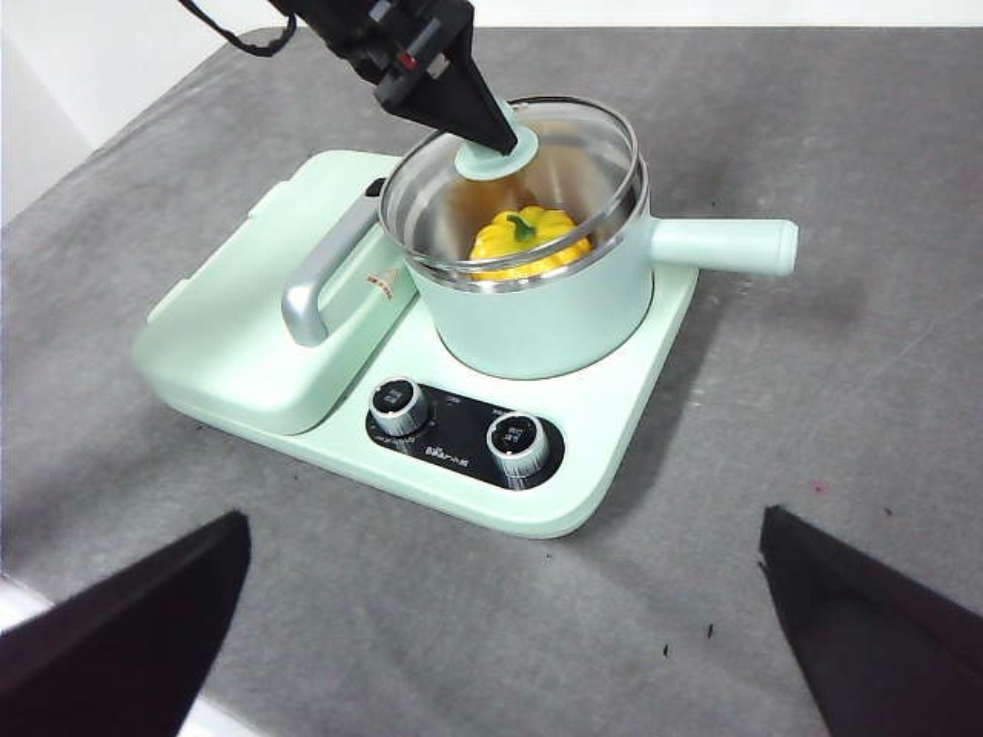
The gap from the gripper tips to the knob seen at (516, 438) is around 10.7 inches.
